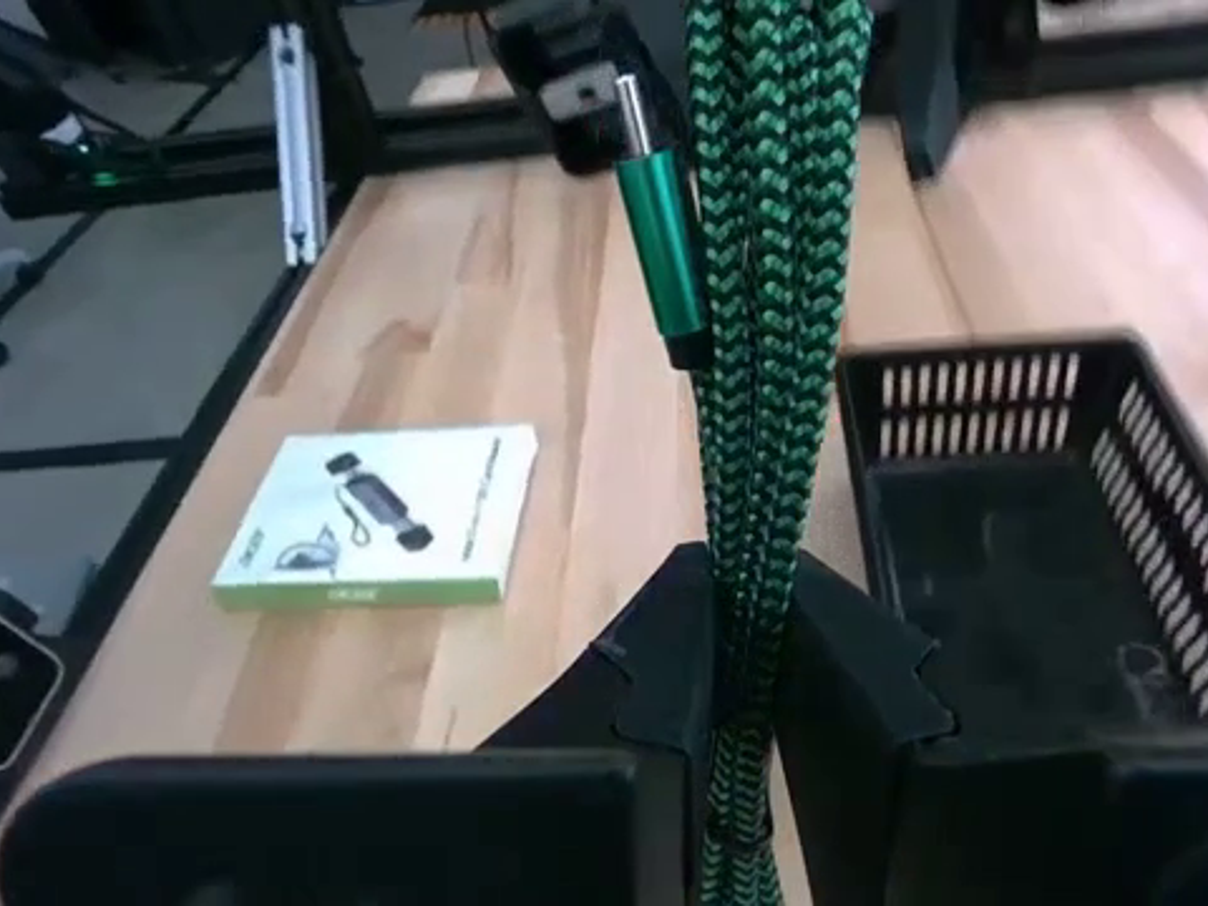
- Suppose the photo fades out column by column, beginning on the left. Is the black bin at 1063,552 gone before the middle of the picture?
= no
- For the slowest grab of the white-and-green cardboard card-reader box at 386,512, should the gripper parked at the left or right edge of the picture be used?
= right
